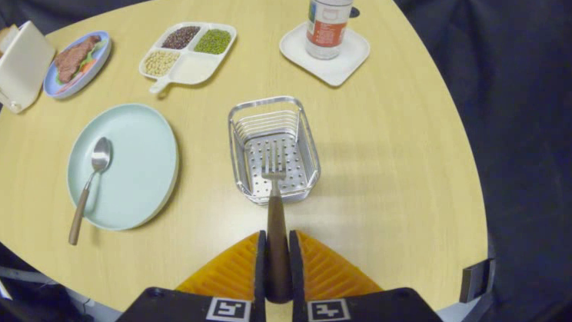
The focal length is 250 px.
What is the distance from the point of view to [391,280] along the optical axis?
0.249m

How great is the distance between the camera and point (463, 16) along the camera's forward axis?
0.517m

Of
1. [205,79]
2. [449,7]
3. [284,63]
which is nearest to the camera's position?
[205,79]

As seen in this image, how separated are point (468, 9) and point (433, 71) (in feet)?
1.612

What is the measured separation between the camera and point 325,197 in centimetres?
29.5

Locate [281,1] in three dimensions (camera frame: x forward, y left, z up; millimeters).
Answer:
(451, 11, 413)

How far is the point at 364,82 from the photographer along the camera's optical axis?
361mm

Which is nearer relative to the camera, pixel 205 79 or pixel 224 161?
pixel 224 161

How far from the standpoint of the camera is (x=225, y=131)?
332 mm

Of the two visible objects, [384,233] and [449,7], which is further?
[449,7]

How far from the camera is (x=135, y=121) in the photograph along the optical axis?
328mm

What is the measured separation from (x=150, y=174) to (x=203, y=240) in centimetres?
12.3

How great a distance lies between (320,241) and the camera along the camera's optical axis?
0.275m

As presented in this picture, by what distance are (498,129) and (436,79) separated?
47.1 cm

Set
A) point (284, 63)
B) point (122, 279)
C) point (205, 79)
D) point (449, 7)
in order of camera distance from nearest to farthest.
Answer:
point (122, 279) → point (205, 79) → point (284, 63) → point (449, 7)

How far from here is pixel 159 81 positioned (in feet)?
1.133

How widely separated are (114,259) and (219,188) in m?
0.209

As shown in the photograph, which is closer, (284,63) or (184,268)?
(184,268)

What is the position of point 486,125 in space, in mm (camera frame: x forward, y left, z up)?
(623, -677, 104)

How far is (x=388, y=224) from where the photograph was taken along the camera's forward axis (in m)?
0.278

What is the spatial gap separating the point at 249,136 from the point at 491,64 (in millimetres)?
773

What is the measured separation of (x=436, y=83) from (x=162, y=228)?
50.3 cm

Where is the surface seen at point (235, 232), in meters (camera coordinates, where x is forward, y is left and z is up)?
(0.282, 0.059, -0.100)
